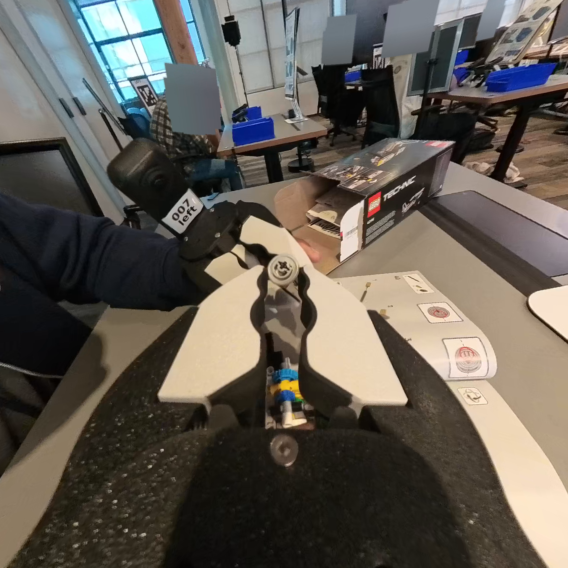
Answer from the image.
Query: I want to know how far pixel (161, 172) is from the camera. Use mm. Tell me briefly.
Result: Roughly 189 millimeters from the viewpoint.
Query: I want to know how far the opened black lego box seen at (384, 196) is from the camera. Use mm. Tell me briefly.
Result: Roughly 362 millimeters from the viewpoint.
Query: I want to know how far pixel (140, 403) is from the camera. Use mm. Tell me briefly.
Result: Roughly 61 millimeters from the viewpoint.
